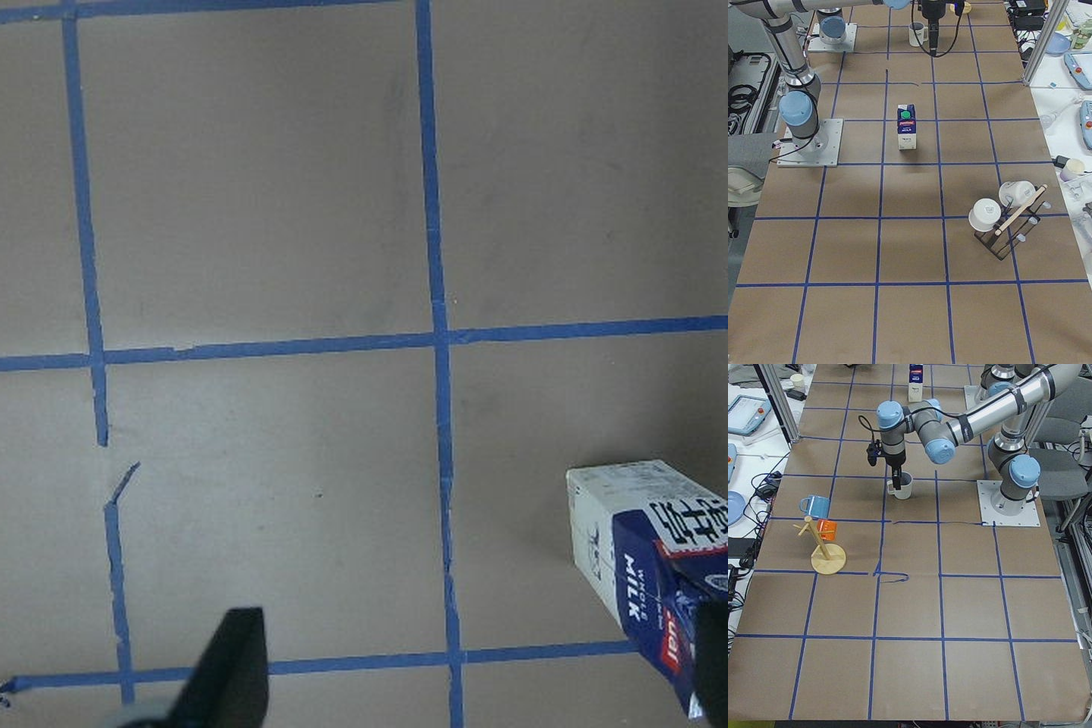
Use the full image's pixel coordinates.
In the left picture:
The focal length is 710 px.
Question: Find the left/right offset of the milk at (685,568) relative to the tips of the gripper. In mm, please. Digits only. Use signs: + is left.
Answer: -118

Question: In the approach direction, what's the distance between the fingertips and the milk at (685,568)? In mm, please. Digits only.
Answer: 185

